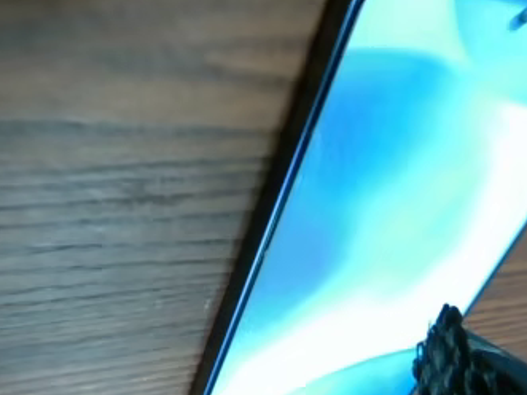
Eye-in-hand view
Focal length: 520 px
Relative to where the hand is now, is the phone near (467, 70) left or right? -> right
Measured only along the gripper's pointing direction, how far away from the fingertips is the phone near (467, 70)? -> 3.2cm
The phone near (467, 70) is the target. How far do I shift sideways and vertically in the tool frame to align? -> right by 5.4cm and up by 4.3cm
